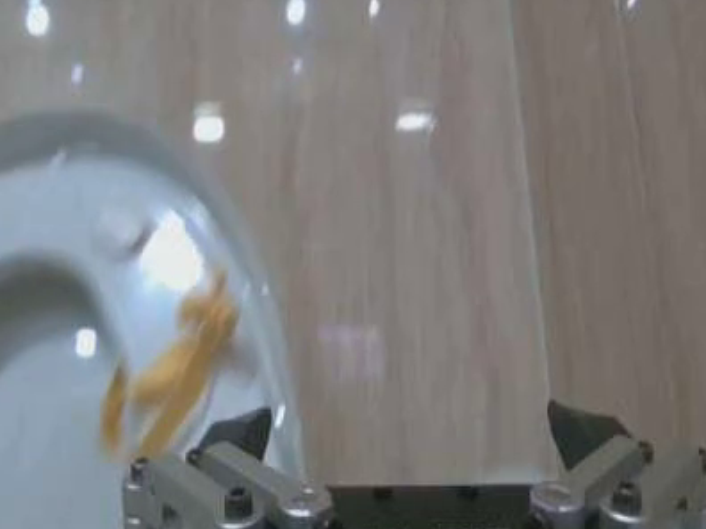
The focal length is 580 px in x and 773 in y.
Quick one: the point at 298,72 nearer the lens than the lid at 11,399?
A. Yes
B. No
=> B
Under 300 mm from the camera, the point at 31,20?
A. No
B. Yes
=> A
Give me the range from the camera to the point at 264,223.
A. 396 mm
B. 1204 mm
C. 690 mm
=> C
